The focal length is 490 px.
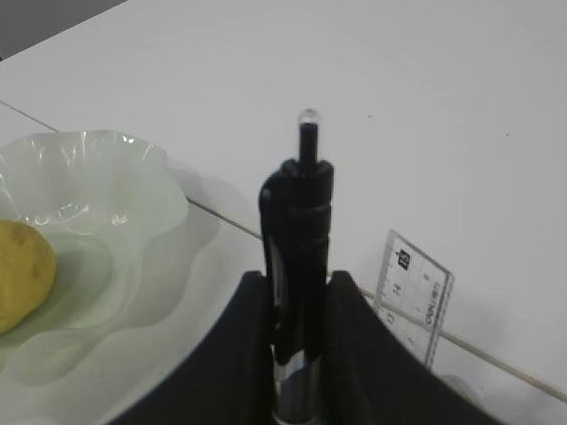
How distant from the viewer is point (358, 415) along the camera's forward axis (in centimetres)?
6.7

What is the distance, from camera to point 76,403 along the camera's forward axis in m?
0.286

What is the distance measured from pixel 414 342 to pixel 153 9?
73.2 centimetres

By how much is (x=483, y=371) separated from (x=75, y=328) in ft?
0.792

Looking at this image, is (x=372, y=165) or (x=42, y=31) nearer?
(x=372, y=165)

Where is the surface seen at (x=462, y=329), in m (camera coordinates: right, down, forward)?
(0.102, 0.067, 0.281)

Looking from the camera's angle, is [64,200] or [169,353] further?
[64,200]

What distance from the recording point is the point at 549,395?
0.247m

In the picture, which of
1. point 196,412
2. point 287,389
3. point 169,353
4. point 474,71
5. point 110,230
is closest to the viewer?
point 196,412

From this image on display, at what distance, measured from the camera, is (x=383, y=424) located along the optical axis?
0.063 metres

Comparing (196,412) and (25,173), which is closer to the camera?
(196,412)

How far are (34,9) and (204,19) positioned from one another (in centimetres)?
66.4

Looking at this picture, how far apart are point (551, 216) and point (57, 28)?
1.203 meters

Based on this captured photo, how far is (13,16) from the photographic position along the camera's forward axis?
1092mm

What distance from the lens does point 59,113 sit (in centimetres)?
54.0

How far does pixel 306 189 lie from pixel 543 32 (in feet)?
1.754

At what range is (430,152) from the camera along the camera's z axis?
0.398 m

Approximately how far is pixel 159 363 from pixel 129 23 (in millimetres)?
572

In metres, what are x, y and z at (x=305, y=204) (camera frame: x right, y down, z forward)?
(0.005, -0.002, 0.100)

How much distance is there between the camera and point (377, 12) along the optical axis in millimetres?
614

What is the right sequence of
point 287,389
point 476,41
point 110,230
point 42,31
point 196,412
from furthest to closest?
point 42,31 > point 476,41 > point 110,230 > point 287,389 > point 196,412

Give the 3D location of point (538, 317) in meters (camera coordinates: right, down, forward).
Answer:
(0.145, 0.059, 0.278)

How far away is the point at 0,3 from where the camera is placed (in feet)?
3.478
